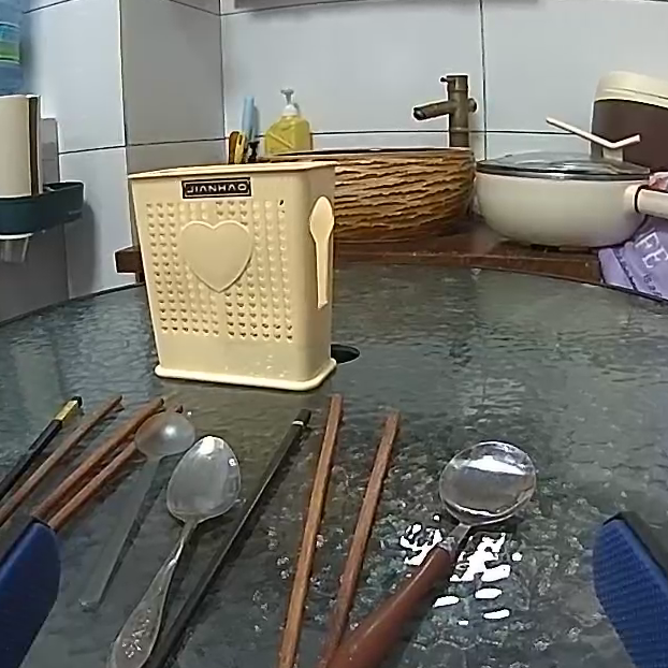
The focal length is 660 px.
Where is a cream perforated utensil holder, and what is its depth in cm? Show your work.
Position in the image: (236, 265)
Edges: (231, 165), (238, 383)
Size in the image = √((238 − 231)² + (383 − 165)²) = 218 px
True size ≈ 15.8 cm
Distance from the camera = focal length × true size ÷ size in the image = 660 × 15.8 ÷ 218 = 47.8 cm
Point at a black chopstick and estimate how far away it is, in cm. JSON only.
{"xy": [171, 638], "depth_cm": 22.5}
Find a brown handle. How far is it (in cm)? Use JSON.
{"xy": [362, 653], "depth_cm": 20.2}
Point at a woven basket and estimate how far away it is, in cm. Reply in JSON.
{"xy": [391, 192], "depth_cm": 99.9}
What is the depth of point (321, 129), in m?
1.420
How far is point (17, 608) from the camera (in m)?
0.089
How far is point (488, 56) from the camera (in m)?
1.270
